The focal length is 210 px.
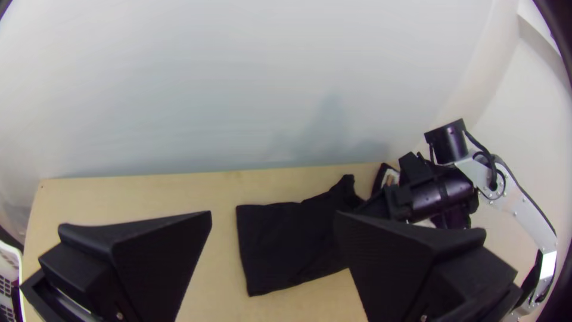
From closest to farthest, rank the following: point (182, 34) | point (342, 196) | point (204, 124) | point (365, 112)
point (182, 34) → point (204, 124) → point (342, 196) → point (365, 112)

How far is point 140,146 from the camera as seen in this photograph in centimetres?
38.7

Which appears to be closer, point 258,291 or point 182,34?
point 182,34

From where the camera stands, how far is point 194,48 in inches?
11.19

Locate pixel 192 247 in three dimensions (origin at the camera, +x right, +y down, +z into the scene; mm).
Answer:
(-35, 37, 82)

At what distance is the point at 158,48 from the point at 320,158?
53.0 centimetres

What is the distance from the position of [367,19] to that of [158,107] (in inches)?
18.11

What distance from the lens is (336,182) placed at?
0.544 meters

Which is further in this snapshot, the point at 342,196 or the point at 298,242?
the point at 342,196

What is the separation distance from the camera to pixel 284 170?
53.1 centimetres

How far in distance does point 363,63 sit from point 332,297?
514mm

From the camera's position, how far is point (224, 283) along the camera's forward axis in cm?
31.6

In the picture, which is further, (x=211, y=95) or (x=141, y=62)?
(x=211, y=95)

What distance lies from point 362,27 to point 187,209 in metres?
0.531

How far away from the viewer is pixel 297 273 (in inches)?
13.37

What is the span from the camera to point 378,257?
0.065 metres

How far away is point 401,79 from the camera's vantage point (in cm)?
47.5

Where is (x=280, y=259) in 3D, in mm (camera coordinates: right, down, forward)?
(16, 174, 352)

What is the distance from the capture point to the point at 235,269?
33.9 centimetres

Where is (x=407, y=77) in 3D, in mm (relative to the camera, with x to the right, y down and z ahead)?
(404, -259, 475)

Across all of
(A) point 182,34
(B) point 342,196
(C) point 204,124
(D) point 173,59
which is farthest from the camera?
(B) point 342,196

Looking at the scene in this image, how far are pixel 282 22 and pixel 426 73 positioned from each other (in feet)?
1.719

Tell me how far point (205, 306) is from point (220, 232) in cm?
15.2
